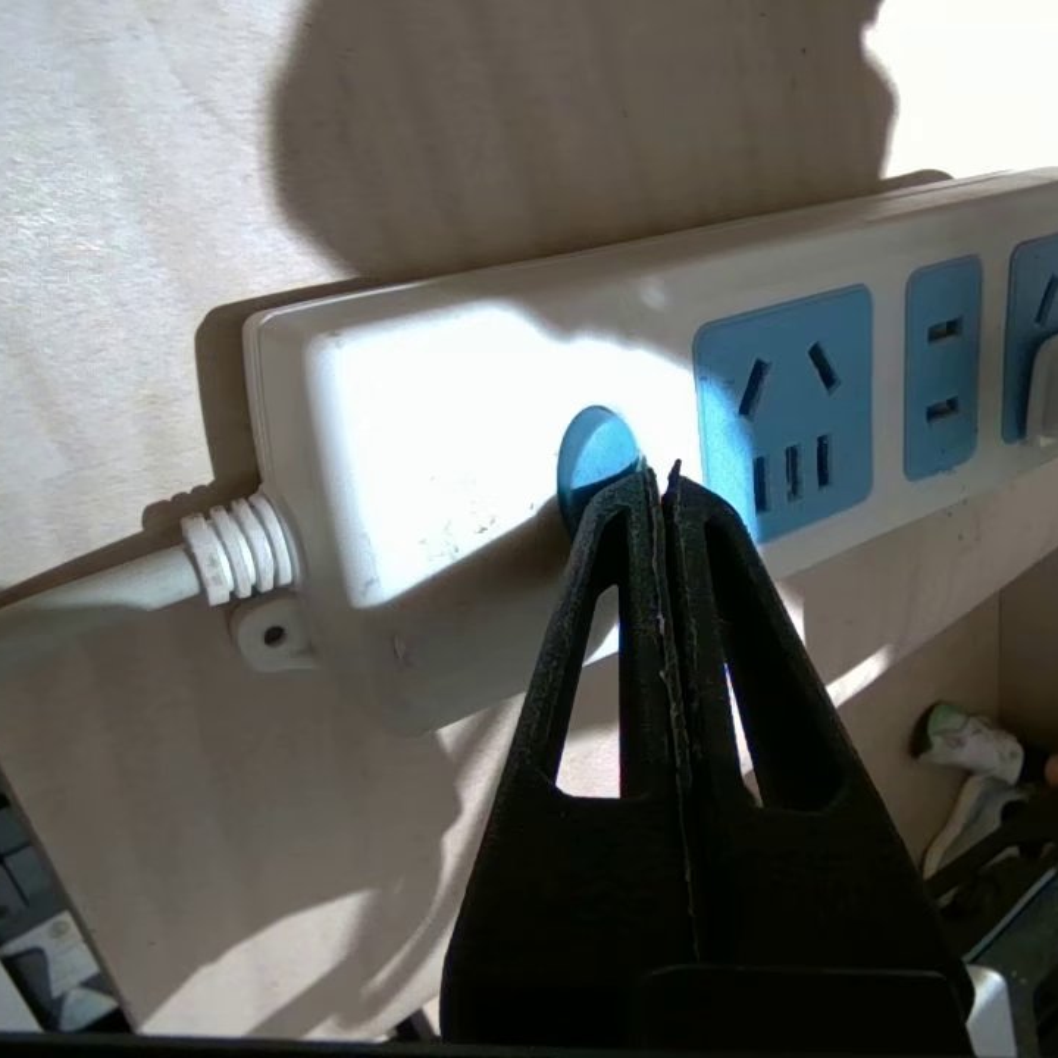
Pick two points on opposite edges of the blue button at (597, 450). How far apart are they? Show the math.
Physical span ~ 1.5 cm
Edges: (556, 493), (625, 422)
Apparent span = sqrt((625 - 556)**2 + (493 - 422)**2) = 99 px
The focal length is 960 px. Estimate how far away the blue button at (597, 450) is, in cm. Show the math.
Depth = focal length * physical span / apparent span = 960 * 1.5 / 99 = 14.5 cm
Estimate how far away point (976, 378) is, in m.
0.184
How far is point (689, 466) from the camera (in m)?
0.154
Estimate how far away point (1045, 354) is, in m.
0.188
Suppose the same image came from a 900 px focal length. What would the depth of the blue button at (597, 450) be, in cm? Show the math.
Depth = focal length * physical span / apparent span = 900 * 1.5 / 99 = 13.6 cm
